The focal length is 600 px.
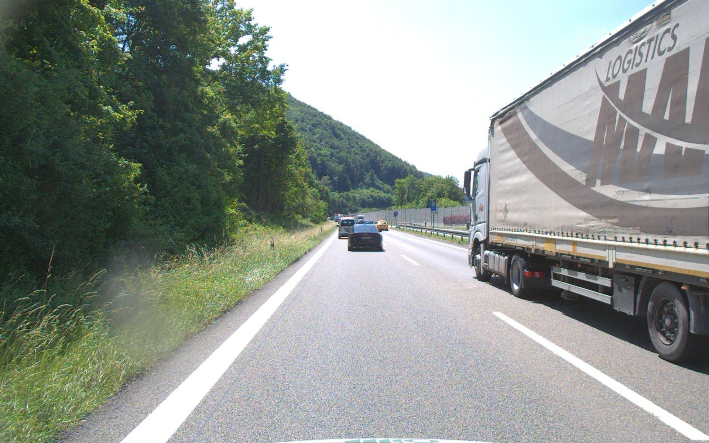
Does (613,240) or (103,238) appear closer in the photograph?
(613,240)

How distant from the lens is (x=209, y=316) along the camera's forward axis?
8.97 m

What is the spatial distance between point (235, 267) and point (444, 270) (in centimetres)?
766

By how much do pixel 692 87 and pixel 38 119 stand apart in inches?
363

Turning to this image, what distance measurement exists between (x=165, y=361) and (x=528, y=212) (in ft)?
25.4

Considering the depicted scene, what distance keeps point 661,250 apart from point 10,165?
871 cm

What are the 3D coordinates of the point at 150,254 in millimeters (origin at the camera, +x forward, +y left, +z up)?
(16658, 5853, -968)

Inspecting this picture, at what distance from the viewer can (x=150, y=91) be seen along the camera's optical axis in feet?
79.2

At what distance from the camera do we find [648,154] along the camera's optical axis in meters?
7.20

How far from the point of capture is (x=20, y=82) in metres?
9.82

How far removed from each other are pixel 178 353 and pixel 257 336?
4.36 ft

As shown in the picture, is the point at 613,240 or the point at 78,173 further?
the point at 78,173

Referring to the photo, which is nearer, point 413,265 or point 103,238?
point 103,238

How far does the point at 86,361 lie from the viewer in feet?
17.8

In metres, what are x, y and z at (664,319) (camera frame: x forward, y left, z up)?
(7.05, -3.60, -1.15)

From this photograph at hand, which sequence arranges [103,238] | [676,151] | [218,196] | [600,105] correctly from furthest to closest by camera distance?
1. [218,196]
2. [103,238]
3. [600,105]
4. [676,151]

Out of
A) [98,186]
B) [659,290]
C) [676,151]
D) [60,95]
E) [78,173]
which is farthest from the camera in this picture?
[98,186]

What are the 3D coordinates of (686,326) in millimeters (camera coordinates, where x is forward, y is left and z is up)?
(6605, -3616, -1142)

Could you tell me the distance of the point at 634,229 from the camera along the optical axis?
751 cm

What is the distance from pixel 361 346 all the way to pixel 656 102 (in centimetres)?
450

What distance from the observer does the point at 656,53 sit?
23.1ft

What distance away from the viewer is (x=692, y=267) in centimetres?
629

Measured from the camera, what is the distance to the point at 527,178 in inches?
465
